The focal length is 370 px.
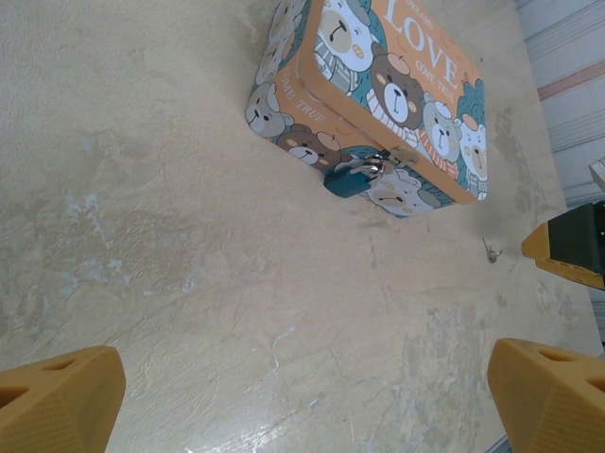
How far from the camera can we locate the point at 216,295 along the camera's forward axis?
0.666 ft

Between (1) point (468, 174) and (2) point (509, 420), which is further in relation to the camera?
(1) point (468, 174)

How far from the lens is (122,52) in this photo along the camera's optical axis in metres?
0.198

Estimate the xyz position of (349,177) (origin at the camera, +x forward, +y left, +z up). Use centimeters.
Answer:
(25.9, -3.5, 3.2)

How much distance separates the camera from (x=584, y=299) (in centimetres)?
58.3

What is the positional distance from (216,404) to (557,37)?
86.4cm

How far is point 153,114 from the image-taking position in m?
0.202

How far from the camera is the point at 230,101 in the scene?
23.6 centimetres

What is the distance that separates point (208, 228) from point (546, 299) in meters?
0.486

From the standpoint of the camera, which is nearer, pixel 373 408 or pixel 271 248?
pixel 271 248

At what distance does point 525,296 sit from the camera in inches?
17.61

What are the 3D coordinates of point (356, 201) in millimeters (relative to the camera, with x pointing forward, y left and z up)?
(291, -46, 18)

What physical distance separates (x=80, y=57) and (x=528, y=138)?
0.619 metres

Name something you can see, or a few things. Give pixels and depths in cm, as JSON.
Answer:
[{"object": "key", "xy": [491, 250], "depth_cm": 41.7}, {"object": "padlock", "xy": [352, 175], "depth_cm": 25.7}, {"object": "orange box", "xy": [397, 85], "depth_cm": 22.6}]

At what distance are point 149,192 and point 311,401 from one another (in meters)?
0.156

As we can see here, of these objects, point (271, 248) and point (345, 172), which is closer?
point (271, 248)

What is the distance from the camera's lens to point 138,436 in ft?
0.543

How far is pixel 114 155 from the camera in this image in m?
0.185
